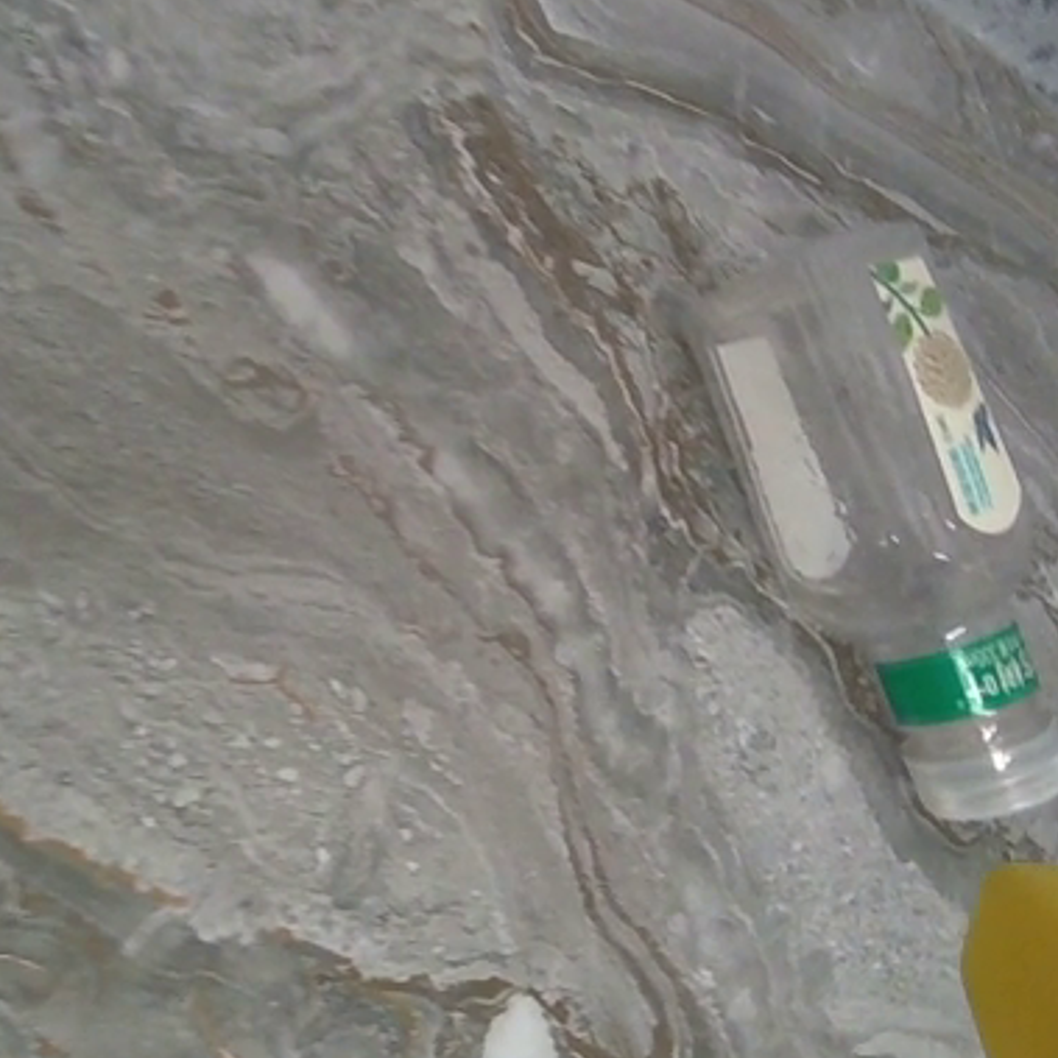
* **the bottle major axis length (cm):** 15.9
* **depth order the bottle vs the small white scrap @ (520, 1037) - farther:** bottle
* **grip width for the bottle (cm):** 6.6
